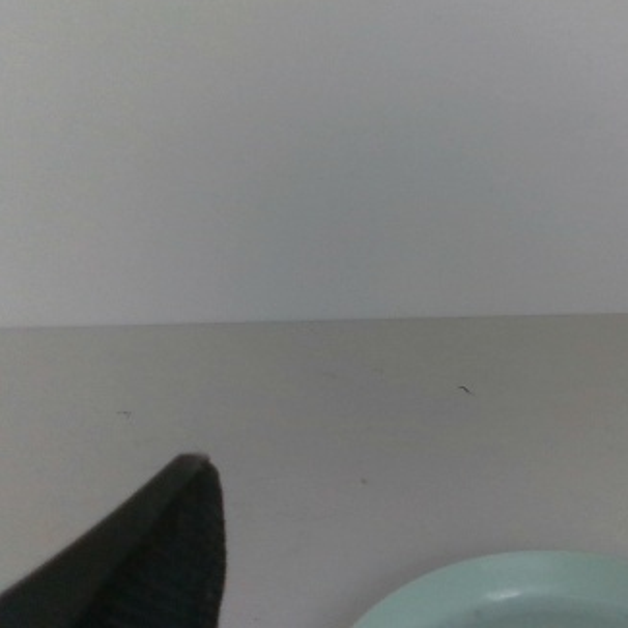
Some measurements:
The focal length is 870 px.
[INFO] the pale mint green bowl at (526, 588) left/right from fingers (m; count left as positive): -0.045
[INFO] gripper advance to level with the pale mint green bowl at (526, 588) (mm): 200
